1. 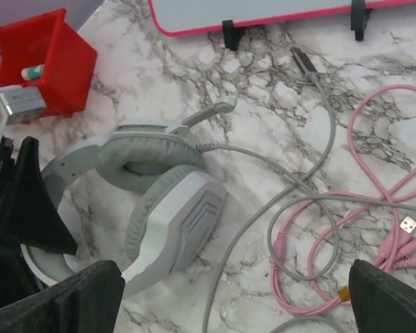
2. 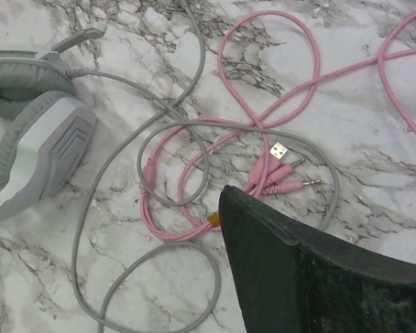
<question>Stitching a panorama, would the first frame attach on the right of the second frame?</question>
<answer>No</answer>
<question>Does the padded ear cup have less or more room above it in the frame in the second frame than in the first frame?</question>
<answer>Less</answer>
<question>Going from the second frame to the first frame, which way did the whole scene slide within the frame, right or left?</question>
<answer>Right</answer>
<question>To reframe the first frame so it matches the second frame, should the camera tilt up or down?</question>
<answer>Down</answer>
